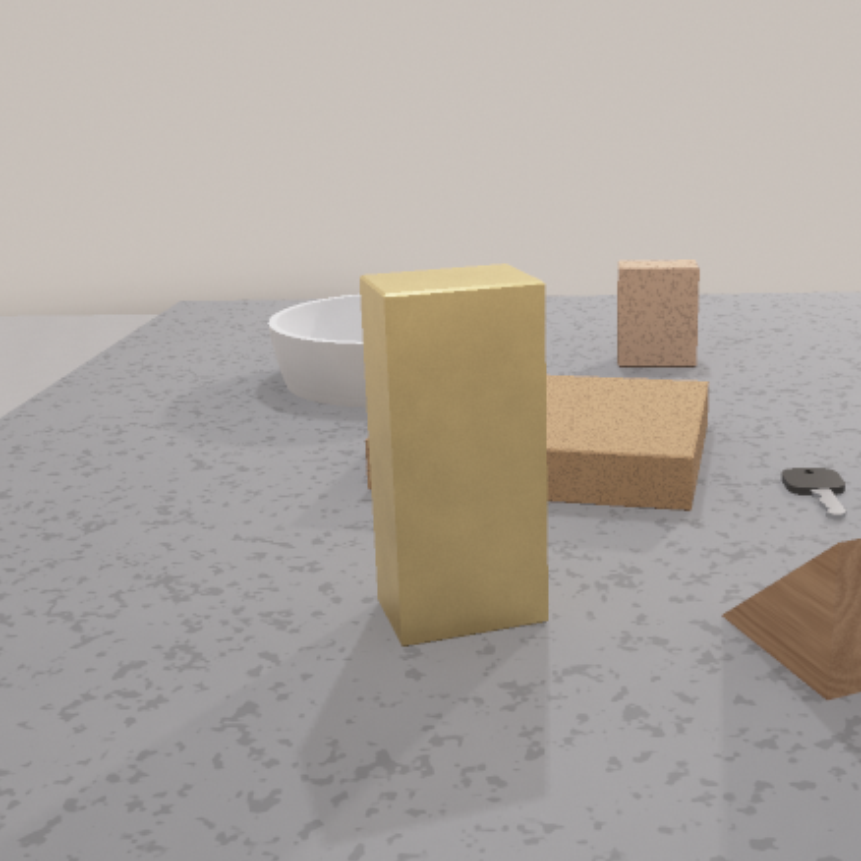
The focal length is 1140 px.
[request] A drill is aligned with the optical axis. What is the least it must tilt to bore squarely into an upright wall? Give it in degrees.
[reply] Approximately 18°
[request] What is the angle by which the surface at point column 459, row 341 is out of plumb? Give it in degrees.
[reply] Approximately 0°
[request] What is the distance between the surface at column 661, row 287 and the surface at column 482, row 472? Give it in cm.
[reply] Approximately 32 cm
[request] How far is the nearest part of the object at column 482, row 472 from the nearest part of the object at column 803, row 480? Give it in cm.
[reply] Approximately 13 cm
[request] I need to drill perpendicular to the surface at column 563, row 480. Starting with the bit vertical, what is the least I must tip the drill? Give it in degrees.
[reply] Approximately 90°
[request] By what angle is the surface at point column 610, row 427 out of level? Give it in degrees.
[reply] Approximately 0°
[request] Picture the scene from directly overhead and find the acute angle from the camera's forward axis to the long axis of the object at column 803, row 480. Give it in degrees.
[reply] Approximately 5°
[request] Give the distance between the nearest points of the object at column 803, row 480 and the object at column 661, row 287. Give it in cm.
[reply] Approximately 17 cm
